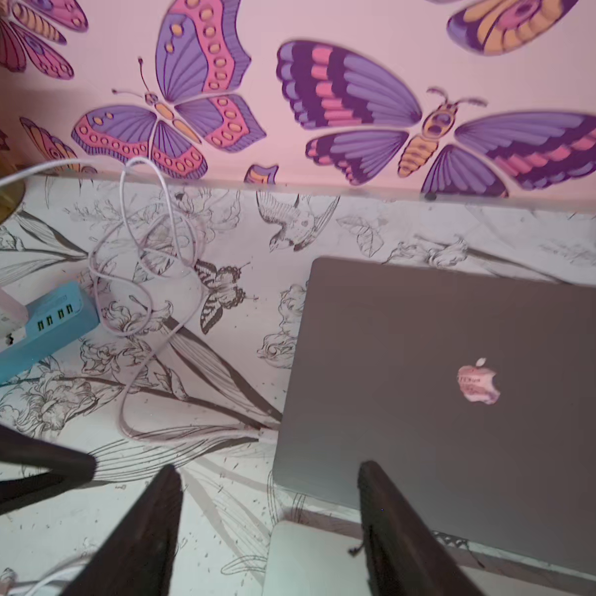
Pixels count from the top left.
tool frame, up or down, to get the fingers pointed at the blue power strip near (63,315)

Down

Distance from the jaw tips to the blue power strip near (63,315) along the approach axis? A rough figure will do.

Around 24cm

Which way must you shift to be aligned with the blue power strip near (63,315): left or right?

Left

